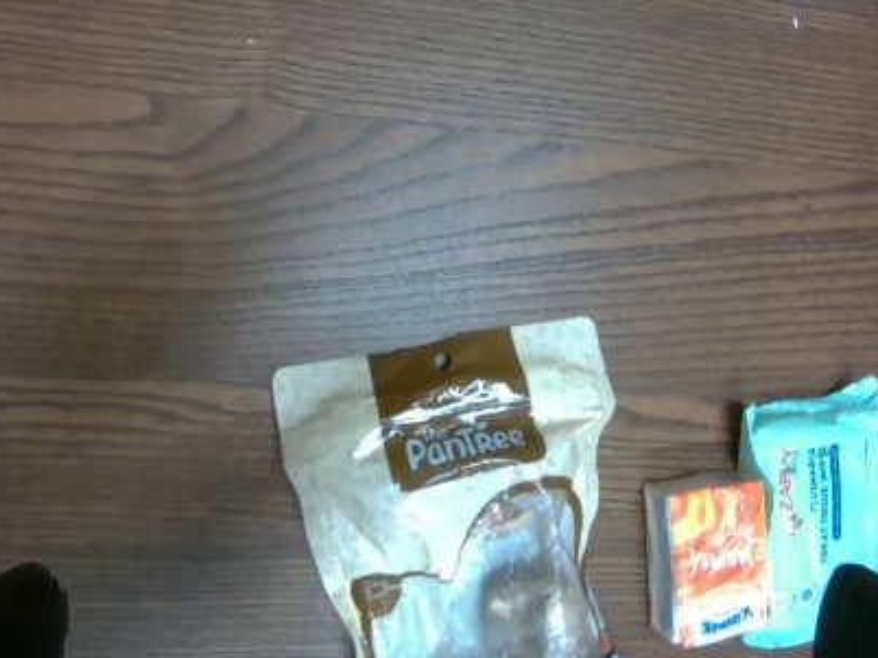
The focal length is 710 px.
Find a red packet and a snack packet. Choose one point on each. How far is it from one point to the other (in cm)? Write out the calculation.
Red packet: at (704, 512), depth ~ 33.4 cm
Snack packet: at (437, 431), depth ~ 31.0 cm
Offset in the image plane ~ 13.2 cm
Depth offset = 33.4 - 31.0 = 2.4 cm
Total distance = sqrt(offset in the image plane**2 + depth offset**2) = sqrt(13.2**2 + 2.4**2) = 13.4 cm
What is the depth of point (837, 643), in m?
0.081
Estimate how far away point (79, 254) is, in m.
0.298
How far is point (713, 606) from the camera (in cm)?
33.6
